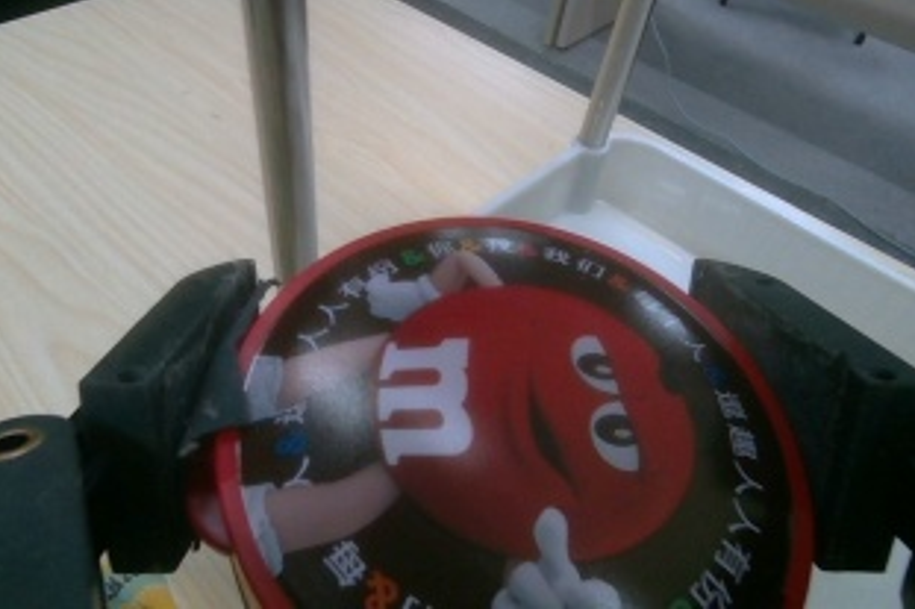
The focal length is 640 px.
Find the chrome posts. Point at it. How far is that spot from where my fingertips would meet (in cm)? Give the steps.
Where the fingertips would meet: at (464, 293), depth ≈ 11.2 cm
Chrome posts: at (278, 66), depth ≈ 12.4 cm
Forward = object depth − fingertip depth = 12.4 − 11.2 = 1.2 cm
Right of the fingertips ≈ -3.5 cm
Down from the fingertips ≈ -4.3 cm
Total distance = √(forward² + right² + down²) = √(1.2² + (-3.5)² + (-4.3)²) = 5.7 cm
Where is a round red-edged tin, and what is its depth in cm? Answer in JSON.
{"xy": [513, 419], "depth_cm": 7.5}
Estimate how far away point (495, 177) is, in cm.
36.9
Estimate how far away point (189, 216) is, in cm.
33.0
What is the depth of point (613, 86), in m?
0.257
